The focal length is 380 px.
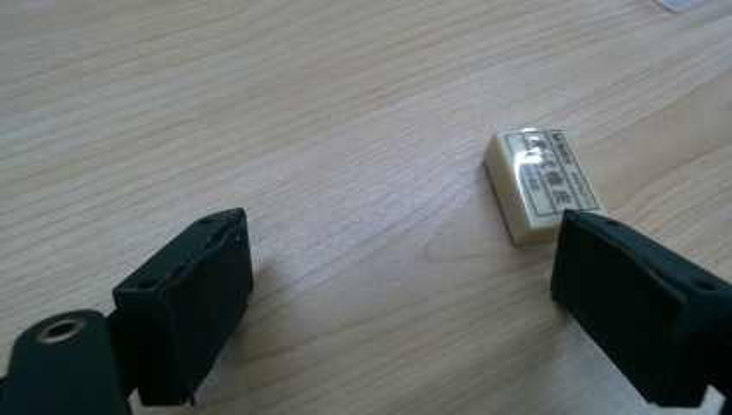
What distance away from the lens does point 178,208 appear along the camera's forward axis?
113mm

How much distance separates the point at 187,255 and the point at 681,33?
196 mm

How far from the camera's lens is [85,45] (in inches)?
5.74

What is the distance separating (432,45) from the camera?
0.146 meters

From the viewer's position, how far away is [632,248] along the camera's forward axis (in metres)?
0.069

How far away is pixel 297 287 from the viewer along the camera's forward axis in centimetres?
10.2

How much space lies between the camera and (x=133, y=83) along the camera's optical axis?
0.137 metres

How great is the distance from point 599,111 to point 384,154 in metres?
0.079

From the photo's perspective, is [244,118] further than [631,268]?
Yes

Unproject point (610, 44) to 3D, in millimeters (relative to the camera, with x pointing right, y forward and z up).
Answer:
(97, 147, 65)

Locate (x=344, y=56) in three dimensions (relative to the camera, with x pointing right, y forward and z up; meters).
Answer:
(-0.008, 0.143, 0.058)

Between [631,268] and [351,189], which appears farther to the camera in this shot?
[351,189]

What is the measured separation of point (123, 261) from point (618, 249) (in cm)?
12.1

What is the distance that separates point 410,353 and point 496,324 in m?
0.024

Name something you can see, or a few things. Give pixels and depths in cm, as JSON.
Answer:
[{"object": "small cream eraser", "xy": [542, 185], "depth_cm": 10.2}]

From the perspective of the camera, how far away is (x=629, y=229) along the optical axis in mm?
76

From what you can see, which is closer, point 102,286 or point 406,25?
point 102,286

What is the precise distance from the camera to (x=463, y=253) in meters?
0.107
